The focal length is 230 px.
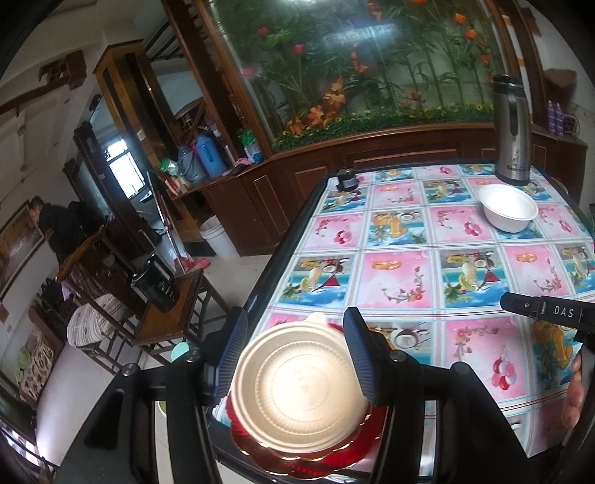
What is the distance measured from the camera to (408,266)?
36.9 cm

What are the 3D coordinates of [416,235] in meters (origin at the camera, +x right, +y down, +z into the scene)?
(0.245, -0.033, 0.418)

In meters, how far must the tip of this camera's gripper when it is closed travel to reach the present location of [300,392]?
0.164

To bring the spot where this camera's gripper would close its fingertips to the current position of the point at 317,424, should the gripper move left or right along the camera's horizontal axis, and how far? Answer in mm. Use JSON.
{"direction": "right", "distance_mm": 25}

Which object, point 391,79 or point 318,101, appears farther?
point 318,101

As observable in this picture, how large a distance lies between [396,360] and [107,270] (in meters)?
1.297

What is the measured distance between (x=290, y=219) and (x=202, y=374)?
1.750 metres

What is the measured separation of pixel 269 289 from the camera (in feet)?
1.502

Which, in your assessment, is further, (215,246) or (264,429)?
(215,246)

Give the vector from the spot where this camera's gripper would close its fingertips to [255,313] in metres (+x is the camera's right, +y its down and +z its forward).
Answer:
(-0.075, 0.081, 0.288)

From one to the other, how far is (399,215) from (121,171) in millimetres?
5102

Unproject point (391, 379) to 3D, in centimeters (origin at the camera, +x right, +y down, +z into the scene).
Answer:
(3.3, 4.3, 6.4)

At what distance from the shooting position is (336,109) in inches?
46.46

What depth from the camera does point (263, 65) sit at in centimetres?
110.2

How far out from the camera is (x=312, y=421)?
0.663 feet

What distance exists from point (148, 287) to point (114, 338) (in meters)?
0.794

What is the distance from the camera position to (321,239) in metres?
0.525

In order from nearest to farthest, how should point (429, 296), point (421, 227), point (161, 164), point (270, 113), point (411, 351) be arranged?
1. point (411, 351)
2. point (429, 296)
3. point (421, 227)
4. point (270, 113)
5. point (161, 164)

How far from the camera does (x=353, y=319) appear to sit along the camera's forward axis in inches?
3.99

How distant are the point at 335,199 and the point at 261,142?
1035mm

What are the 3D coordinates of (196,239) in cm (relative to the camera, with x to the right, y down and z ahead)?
(-100.0, -13.2, 217.3)

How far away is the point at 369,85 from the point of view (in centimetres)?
102.9

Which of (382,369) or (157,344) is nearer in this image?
(382,369)

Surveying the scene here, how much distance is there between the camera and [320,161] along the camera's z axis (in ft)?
4.596

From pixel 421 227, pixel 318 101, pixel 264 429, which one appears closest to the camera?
pixel 264 429

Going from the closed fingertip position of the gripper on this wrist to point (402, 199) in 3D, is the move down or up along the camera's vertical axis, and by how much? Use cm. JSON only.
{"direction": "up", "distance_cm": 17.0}

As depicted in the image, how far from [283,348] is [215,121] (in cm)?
164.9
